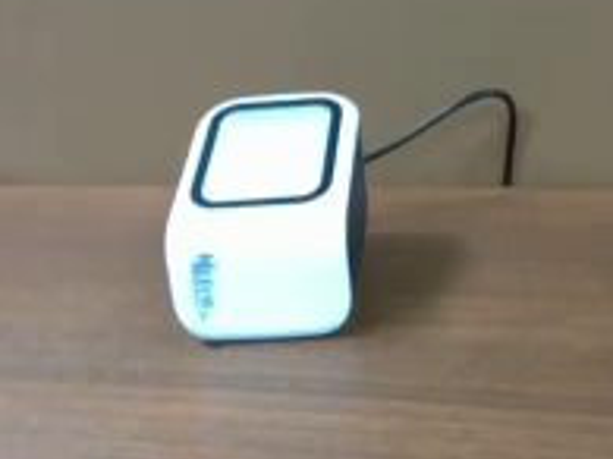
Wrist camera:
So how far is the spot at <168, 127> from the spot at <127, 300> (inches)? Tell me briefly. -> The spot at <127, 300> lies at a distance from the spot at <168, 127> of about 6.7 in.
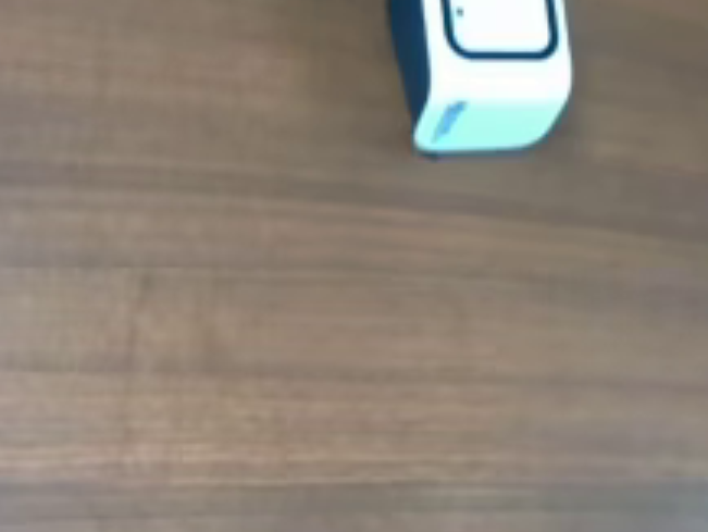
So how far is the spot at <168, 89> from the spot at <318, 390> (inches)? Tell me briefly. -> The spot at <318, 390> lies at a distance from the spot at <168, 89> of about 7.1 in.
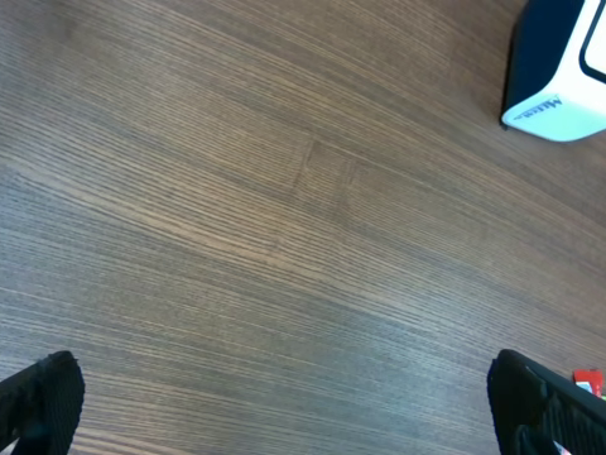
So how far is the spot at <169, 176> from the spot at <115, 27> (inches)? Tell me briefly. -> The spot at <115, 27> lies at a distance from the spot at <169, 176> of about 3.8 in.
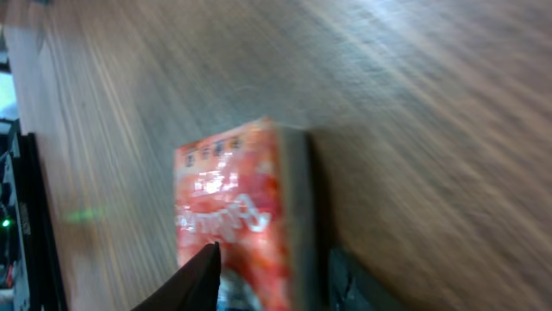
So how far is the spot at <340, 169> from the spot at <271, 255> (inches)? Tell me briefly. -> The spot at <271, 255> lies at a distance from the spot at <340, 169> of about 1.5 in.
